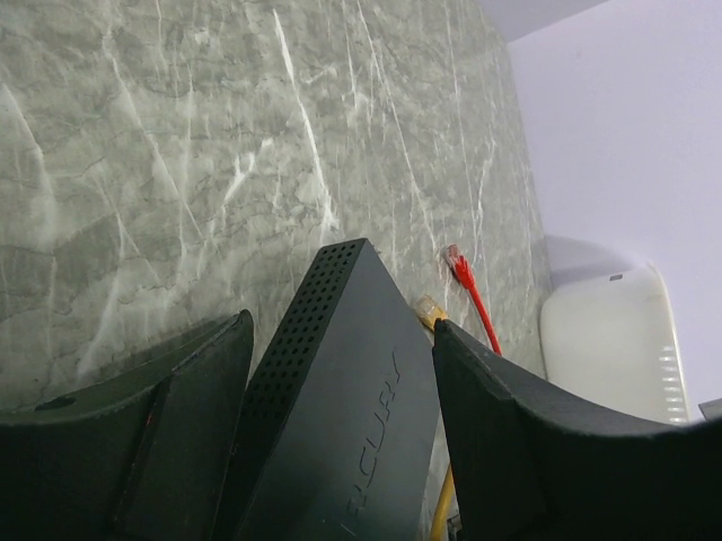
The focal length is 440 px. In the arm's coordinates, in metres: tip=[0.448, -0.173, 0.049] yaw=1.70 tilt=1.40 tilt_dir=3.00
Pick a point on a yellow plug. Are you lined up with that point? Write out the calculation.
Yellow plug: at (426, 309)
Where the gripper would land if lowered vertically: (317, 329)
Offset right in the picture ~ 0.132 m
Offset up in the picture ~ 0.044 m
Picture right, in the arm's axes = (cos(yaw), sin(yaw)) = (cos(1.70), sin(1.70)) = (-0.129, 0.992)
Picture up, in the arm's axes = (-sin(yaw), cos(yaw)) = (-0.992, -0.129)
Move = offset right * picture right + offset up * picture up = 0.132 * (-0.129, 0.992) + 0.044 * (-0.992, -0.129) = (-0.061, 0.125) m
Goal = tip + move = (0.448, -0.173) + (-0.061, 0.125) = (0.387, -0.048) m
Length of the move = sqrt((-0.061)**2 + 0.125**2) = 0.139 m
Lined up (within 0.02 m)? 0.139 >= 0.02, so no
